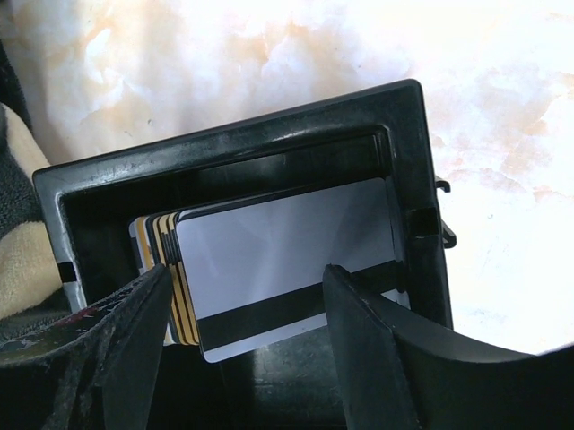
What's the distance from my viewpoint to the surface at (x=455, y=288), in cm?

Looks like 17.5 cm.

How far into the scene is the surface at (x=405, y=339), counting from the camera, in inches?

It's about 3.1 in away.

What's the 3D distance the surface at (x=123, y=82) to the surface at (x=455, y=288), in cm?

The distance is about 18.4 cm.

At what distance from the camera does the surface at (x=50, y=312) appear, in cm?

It's about 16.5 cm away.

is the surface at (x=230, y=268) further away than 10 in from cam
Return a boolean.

False

